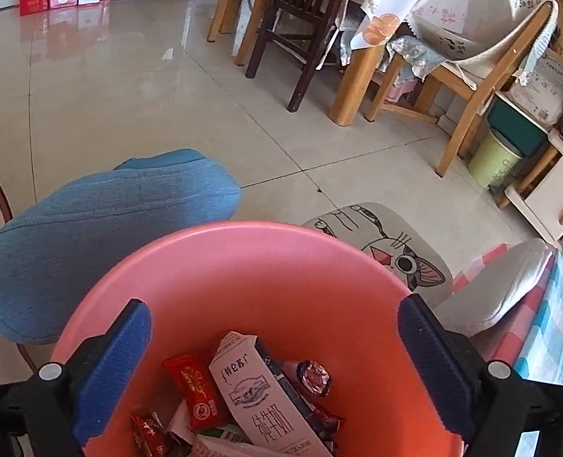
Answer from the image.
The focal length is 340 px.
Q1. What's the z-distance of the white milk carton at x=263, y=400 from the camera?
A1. Approximately 24 cm

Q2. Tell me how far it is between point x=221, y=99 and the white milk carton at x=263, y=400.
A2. Approximately 122 cm

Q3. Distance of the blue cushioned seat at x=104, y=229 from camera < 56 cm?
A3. Yes

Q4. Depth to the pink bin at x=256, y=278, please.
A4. Approximately 22 cm

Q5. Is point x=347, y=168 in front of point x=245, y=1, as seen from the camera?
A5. Yes

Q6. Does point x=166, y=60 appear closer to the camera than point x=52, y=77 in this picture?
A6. No

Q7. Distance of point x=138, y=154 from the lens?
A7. Approximately 94 cm

